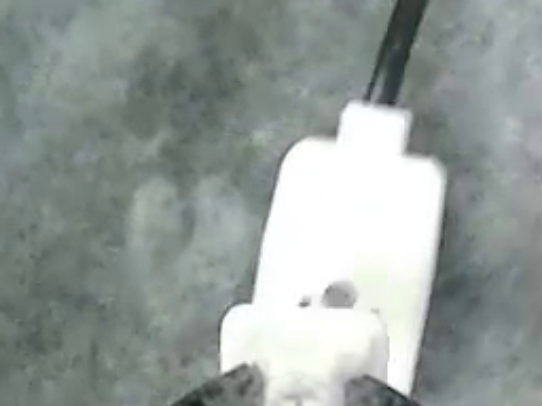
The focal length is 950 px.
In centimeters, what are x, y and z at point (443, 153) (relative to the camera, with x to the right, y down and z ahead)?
(3.2, -0.9, 17.3)

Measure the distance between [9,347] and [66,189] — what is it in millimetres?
34

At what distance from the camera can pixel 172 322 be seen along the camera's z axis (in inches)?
7.34

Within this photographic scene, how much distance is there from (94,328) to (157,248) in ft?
0.07

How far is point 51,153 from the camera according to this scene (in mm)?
187

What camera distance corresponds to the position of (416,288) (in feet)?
0.52

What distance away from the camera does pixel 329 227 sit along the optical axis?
16.0 cm

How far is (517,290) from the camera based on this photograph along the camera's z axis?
173 mm

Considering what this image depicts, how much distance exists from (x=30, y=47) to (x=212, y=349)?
0.07 m

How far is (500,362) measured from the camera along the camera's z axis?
0.17 meters

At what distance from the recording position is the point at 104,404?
19.1 centimetres

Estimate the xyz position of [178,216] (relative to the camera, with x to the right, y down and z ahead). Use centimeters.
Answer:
(-1.7, 0.3, 18.4)

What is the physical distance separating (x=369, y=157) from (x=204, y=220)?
3.9cm

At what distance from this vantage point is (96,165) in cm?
18.6

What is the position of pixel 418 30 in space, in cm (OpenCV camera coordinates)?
(2.6, -3.1, 17.2)

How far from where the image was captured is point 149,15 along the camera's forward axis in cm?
18.1
